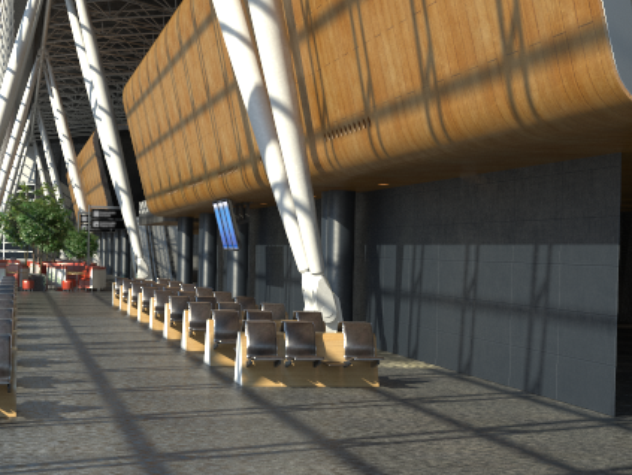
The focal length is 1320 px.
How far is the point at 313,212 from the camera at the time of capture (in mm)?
22277

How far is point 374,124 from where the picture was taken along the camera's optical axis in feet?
60.9

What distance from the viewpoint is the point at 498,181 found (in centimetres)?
1912

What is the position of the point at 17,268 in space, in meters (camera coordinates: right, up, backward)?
(-12.51, -1.28, -54.44)

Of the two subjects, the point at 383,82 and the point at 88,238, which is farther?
the point at 88,238

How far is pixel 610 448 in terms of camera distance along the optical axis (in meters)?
12.8

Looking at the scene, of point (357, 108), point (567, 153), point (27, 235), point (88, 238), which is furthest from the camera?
point (88, 238)

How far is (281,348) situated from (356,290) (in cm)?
892

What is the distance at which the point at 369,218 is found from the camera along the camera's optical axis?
25868 mm

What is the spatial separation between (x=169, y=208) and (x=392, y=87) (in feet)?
91.5

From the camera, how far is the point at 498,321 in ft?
62.2

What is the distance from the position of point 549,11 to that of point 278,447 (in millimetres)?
4727

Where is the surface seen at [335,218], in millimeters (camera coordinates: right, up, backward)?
(366, 359, -25886)

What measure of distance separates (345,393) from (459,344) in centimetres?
397

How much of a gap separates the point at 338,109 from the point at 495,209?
2917 mm

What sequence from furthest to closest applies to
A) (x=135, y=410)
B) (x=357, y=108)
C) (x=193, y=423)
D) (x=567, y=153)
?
(x=357, y=108) → (x=567, y=153) → (x=135, y=410) → (x=193, y=423)

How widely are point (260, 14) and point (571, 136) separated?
8887 mm

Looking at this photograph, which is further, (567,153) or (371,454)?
(567,153)

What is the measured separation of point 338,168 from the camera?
843 inches

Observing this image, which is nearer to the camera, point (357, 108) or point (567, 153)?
point (567, 153)

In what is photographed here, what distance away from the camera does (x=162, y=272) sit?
6301cm

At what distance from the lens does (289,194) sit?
23.6 m

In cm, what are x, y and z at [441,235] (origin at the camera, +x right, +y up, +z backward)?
(202, 3, -2155)
